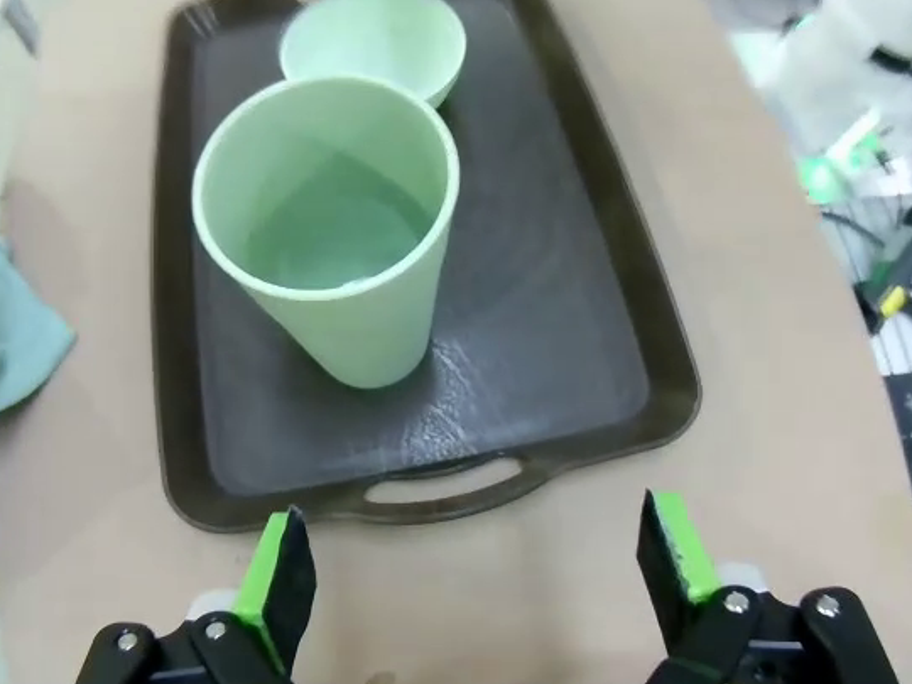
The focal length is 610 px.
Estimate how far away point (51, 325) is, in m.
0.340
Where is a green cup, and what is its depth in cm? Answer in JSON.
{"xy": [326, 184], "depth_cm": 25.9}
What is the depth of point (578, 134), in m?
0.385
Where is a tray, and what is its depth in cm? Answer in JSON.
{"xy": [558, 367], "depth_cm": 33.6}
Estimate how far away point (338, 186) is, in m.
0.264
